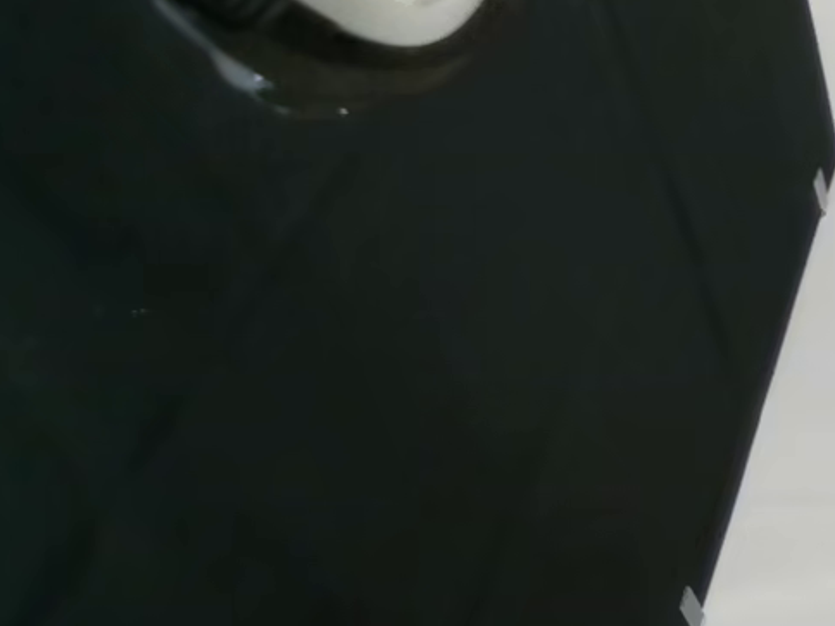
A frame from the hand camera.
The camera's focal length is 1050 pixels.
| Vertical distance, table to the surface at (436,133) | 0mm |
